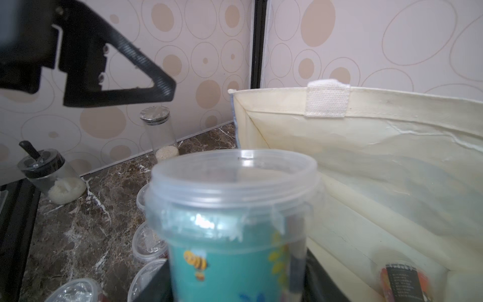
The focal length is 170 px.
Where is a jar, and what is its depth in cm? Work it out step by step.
Position in the image: (155, 115)
Endpoints: (148, 136), (172, 127)
Size in the image = √((172 − 148)² + (136 − 127)²) = 26 px
Physical size ≈ 6.2 cm
Distance from the camera = focal length × physical size / size in the image = 170 × 6.2 / 26 = 40.5 cm
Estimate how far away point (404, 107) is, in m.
0.150
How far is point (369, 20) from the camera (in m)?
0.380
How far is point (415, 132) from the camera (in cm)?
16.4
